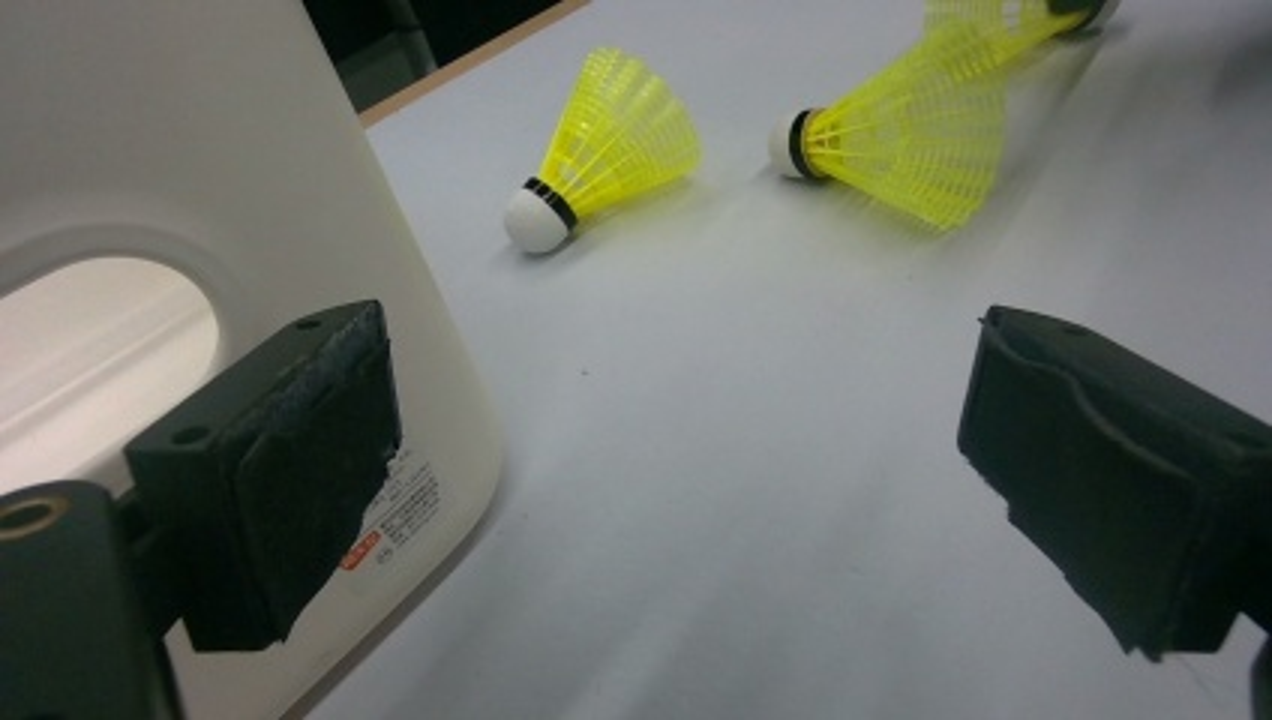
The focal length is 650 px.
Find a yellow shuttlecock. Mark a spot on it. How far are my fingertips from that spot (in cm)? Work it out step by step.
Where the fingertips would meet: pixel (693, 372), depth ≈ 11.2 cm
Yellow shuttlecock: pixel (907, 139), depth ≈ 22.8 cm
Forward = object depth - fingertip depth = 22.8 - 11.2 = 11.6 cm
Right of the fingertips ≈ 8.5 cm
Down from the fingertips ≈ -8.0 cm
Distance = √(forward² + right² + down²) = √(11.6² + 8.5² + (-8.0)²) = 16.5 cm
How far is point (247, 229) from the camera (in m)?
0.110
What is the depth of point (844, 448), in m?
0.171
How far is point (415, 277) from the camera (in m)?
0.143
